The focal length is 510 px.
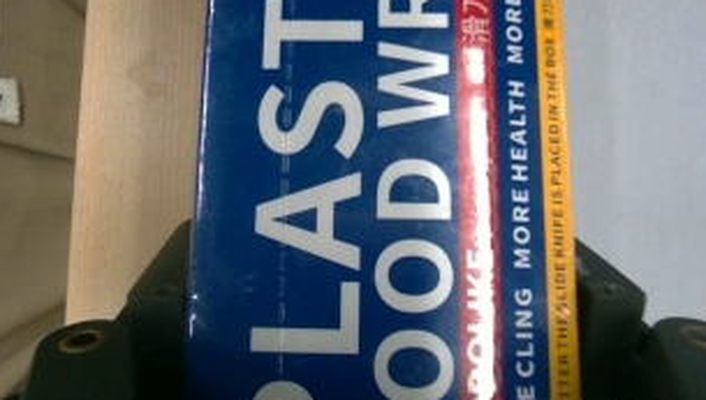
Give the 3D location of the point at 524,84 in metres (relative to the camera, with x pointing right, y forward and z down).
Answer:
(0.025, 0.077, -0.017)

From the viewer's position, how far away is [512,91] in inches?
3.01

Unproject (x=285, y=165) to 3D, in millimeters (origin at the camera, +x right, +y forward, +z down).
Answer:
(-10, 74, -5)

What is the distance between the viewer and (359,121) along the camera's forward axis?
0.075 m

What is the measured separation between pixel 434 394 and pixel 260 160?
0.135 ft

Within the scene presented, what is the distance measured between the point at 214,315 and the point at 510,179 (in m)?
0.047

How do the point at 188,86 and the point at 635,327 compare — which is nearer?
the point at 635,327

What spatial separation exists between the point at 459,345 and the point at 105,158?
0.165 m

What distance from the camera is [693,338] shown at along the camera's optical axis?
0.068 meters

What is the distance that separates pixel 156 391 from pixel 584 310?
0.065 m

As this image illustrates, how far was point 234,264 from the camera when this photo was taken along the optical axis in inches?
2.82

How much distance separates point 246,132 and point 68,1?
0.606 feet

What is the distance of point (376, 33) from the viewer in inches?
3.06

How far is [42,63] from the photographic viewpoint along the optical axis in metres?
0.202

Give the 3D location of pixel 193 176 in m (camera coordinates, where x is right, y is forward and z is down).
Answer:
(-0.060, 0.188, -0.009)

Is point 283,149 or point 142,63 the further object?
point 142,63

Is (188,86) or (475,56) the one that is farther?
(188,86)

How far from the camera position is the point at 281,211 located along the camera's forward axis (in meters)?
0.073

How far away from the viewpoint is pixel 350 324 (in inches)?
2.74

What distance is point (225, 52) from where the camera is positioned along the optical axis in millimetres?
77

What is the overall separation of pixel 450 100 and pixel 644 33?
0.476ft
